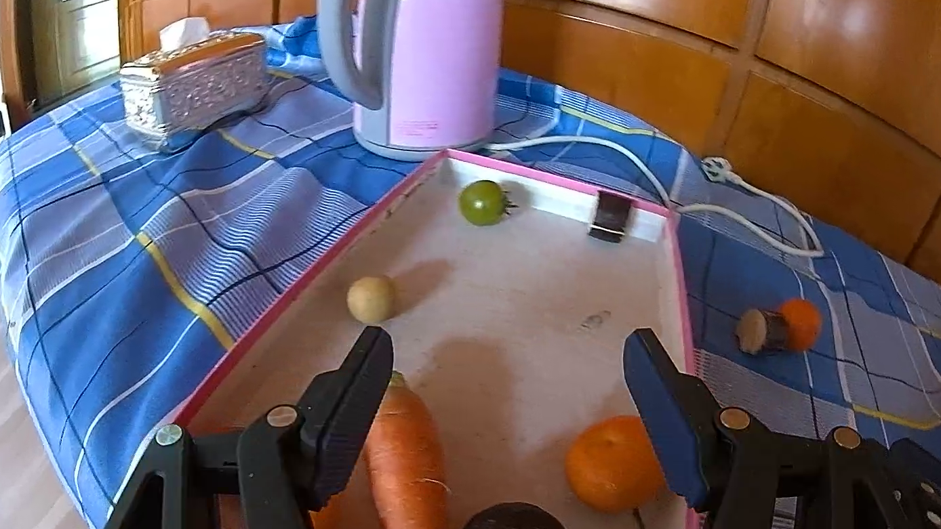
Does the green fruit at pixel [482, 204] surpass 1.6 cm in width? yes
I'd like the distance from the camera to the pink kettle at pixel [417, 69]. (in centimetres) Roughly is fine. approximately 32 cm
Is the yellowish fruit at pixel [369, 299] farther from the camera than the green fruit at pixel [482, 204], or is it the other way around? the green fruit
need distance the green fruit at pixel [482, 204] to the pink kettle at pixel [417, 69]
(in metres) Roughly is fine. approximately 0.14 m
